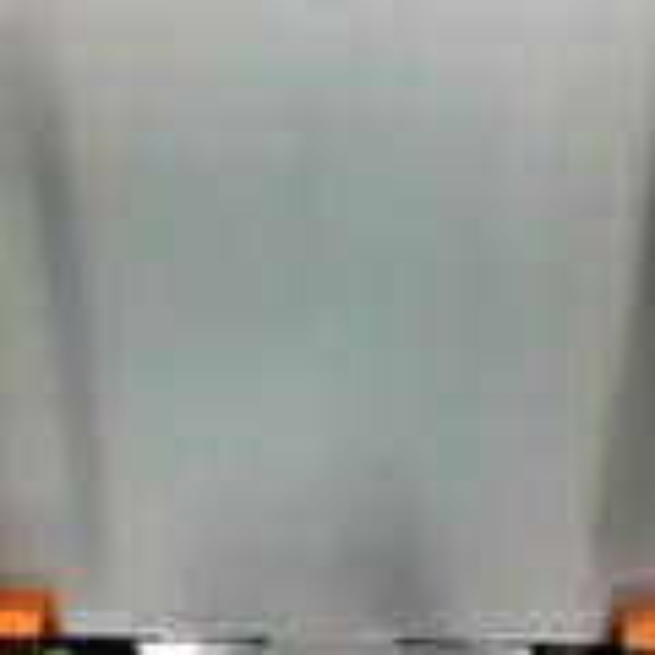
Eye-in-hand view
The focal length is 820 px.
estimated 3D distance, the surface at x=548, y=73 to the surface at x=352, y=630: 25.9 centimeters
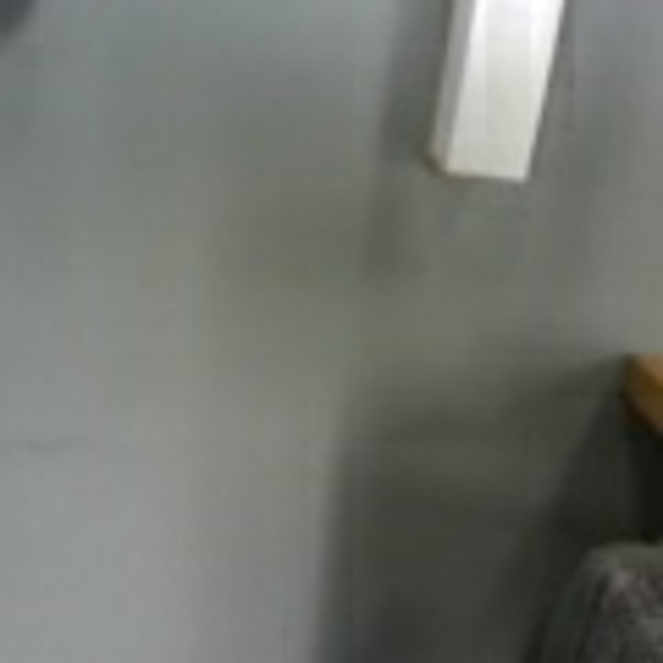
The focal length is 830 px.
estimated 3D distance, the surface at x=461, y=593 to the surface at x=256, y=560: 7.2 centimeters
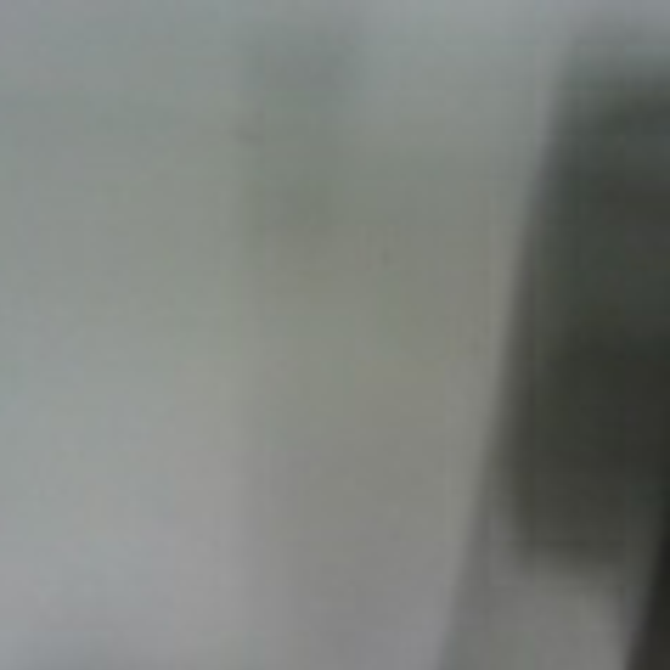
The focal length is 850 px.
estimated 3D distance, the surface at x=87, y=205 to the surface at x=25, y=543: 14.0 centimeters
